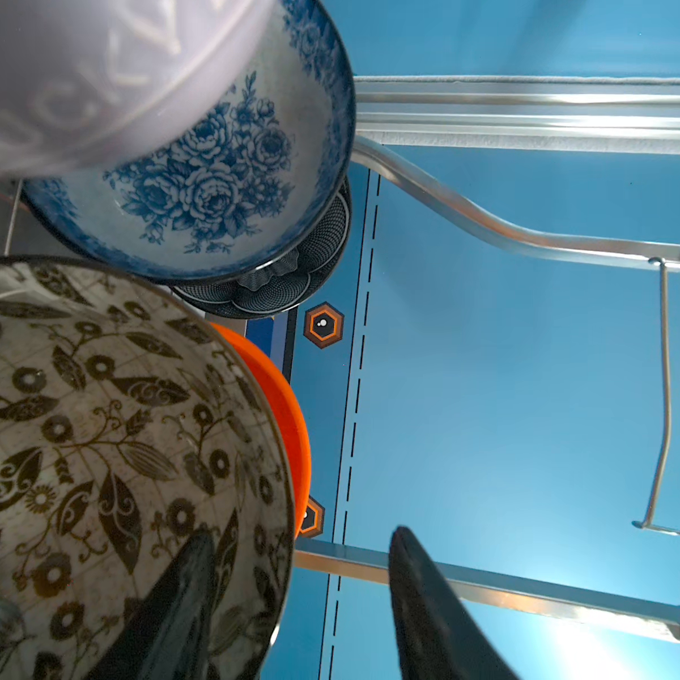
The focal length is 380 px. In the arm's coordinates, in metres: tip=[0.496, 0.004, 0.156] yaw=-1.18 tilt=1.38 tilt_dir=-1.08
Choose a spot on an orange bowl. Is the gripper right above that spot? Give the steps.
Orange bowl: pixel (283, 398)
Where the gripper would land: (266, 542)
Gap right in the image ≈ 0.061 m
Gap up in the image ≈ 0.004 m
Image right, in the arm's axes = (cos(yaw), sin(yaw)) = (cos(-1.18), sin(-1.18)) = (0.381, -0.925)
Image up, in the arm's axes = (-sin(yaw), cos(yaw)) = (0.925, 0.381)
Move = gap right × image right + gap up × image up = 0.061 × (0.381, -0.925) + 0.004 × (0.925, 0.381) = (0.027, -0.055) m
Target = tip + move = (0.496, 0.004) + (0.027, -0.055) = (0.523, -0.051) m
Length of the move = √(0.027² + (-0.055)²) = 0.061 m
Lined up (within 0.02 m)? 0.061 ≥ 0.02, so no
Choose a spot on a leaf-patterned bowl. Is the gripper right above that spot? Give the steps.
Leaf-patterned bowl: pixel (83, 428)
Where the gripper would land: (266, 542)
Gap right in the image ≈ 0.023 m (measured parallel to the ground, though from here the point appears left of the landing spot)
Gap up in the image ≈ 0.007 m
Image right, in the arm's axes = (cos(yaw), sin(yaw)) = (cos(-1.18), sin(-1.18)) = (0.381, -0.925)
Image up, in the arm's axes = (-sin(yaw), cos(yaw)) = (0.925, 0.381)
Move = gap right × image right + gap up × image up = 0.023 × (0.381, -0.925) + 0.007 × (0.925, 0.381) = (0.015, -0.019) m
Target = tip + move = (0.496, 0.004) + (0.015, -0.019) = (0.511, -0.015) m
Length of the move = √(0.015² + (-0.019)²) = 0.024 m
Lined up (within 0.02 m)? 0.024 ≥ 0.02, so no
